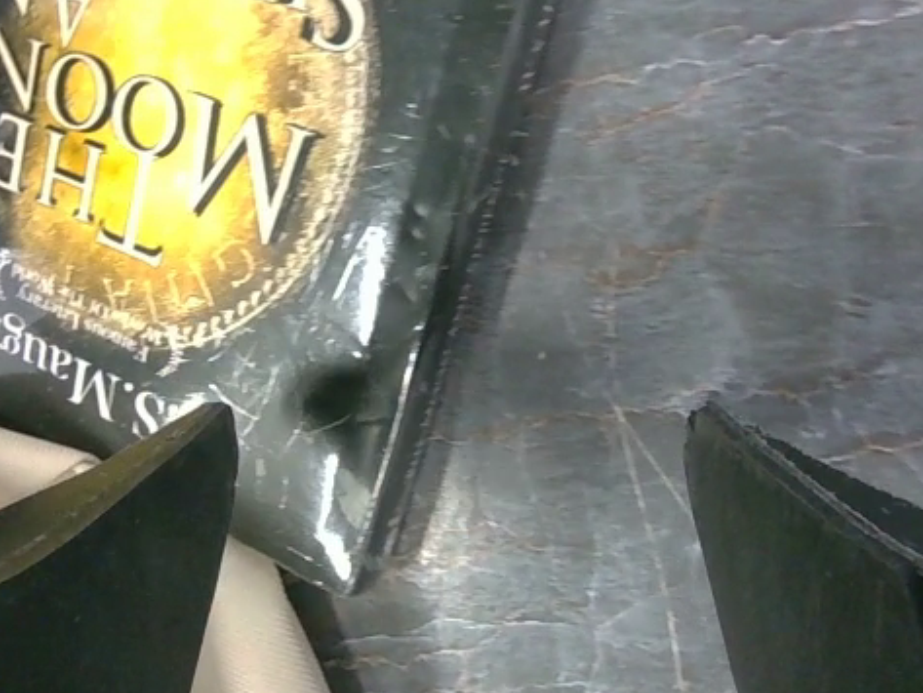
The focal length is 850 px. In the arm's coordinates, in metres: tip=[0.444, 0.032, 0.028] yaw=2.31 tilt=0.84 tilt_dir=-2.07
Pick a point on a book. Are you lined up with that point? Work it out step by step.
Book: at (213, 38)
Spot straight below the gripper: (496, 397)
Error right in the picture ≈ -0.049 m
Error up in the picture ≈ 0.069 m
Picture right, in the arm's axes = (cos(yaw), sin(yaw)) = (cos(2.31), sin(2.31)) = (-0.674, 0.739)
Picture up, in the arm's axes = (-sin(yaw), cos(yaw)) = (-0.739, -0.674)
Move = error right * picture right + error up * picture up = -0.049 * (-0.674, 0.739) + 0.069 * (-0.739, -0.674) = (-0.018, -0.083) m
New position = tip + move = (0.444, 0.032) + (-0.018, -0.083) = (0.426, -0.051) m
Distance to move = sqrt((-0.018)^2 + (-0.083)^2) = 0.085 m
Lined up (within 0.02 m)? 0.085 >= 0.02, so no
